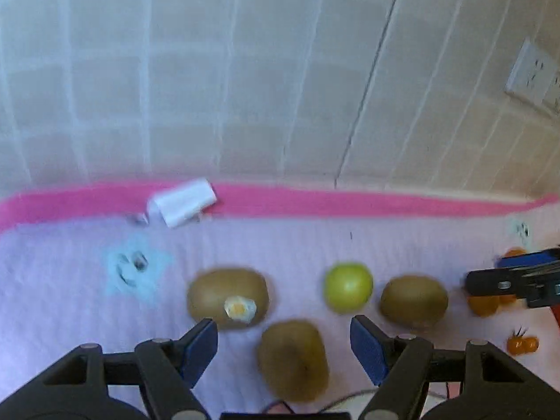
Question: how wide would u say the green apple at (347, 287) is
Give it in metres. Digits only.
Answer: 0.048

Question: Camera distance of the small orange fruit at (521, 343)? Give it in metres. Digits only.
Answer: 0.299

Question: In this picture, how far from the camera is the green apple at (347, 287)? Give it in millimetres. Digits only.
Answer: 290

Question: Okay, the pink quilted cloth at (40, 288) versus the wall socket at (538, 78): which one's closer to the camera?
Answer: pink quilted cloth

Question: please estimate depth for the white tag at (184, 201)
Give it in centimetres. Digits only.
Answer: 31.9

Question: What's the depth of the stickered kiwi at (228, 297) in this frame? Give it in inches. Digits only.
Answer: 9.8

